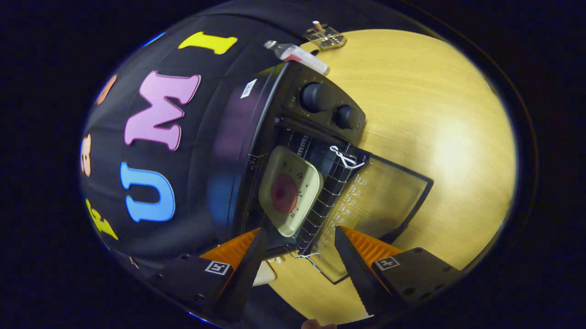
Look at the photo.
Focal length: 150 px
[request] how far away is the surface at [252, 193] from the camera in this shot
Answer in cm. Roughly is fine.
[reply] It's roughly 14 cm from the lens.
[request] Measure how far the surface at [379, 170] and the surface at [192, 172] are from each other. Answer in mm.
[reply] The distance is about 671 mm.
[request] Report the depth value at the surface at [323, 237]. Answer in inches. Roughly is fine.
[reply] That's 11 in.
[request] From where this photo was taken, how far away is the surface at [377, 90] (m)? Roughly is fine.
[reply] Approximately 0.21 m.
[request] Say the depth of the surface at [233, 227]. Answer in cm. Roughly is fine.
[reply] That's 15 cm.
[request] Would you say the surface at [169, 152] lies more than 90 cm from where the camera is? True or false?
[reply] False
